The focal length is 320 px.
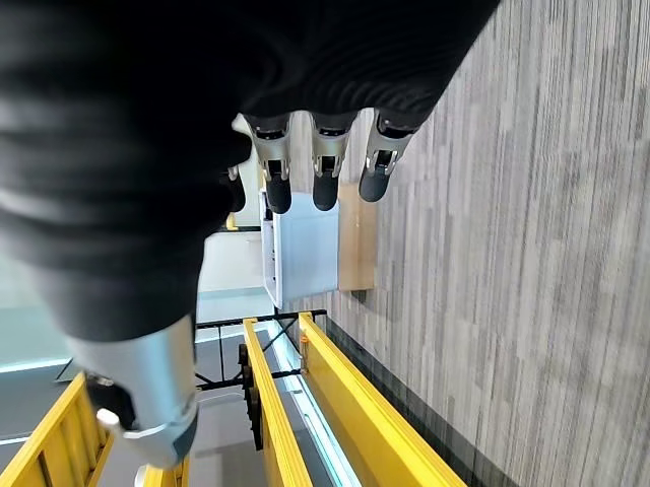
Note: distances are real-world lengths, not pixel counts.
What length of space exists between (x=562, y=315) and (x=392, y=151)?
2.140ft

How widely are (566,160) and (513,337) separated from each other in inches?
14.80

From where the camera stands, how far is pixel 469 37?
68 mm

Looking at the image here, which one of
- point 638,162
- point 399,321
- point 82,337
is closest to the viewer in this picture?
point 82,337

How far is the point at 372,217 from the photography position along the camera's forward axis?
1.27 m

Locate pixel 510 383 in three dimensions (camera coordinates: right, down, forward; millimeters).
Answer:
(456, 281, 727)

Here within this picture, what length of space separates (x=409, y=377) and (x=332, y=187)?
3.573 feet

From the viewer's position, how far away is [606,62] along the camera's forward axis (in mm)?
502

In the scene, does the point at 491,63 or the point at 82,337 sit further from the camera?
the point at 491,63

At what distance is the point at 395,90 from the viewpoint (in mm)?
81

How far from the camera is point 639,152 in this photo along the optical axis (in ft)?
1.56

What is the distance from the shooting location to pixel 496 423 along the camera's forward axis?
30.37 inches

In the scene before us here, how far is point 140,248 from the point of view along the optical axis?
0.05 metres

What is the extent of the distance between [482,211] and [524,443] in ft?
1.72

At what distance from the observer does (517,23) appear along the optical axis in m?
0.64

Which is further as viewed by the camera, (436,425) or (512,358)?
(436,425)

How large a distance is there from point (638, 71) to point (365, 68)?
2.179 ft

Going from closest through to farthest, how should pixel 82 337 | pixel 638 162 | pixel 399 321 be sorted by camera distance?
pixel 82 337 → pixel 638 162 → pixel 399 321

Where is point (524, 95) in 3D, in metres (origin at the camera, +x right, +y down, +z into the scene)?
(0.432, -0.327, 0.642)

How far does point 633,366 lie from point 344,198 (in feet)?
2.94

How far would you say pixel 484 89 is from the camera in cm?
73.1

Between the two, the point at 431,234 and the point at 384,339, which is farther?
the point at 384,339

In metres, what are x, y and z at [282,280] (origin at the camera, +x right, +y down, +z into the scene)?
(-0.097, 0.080, 1.187)
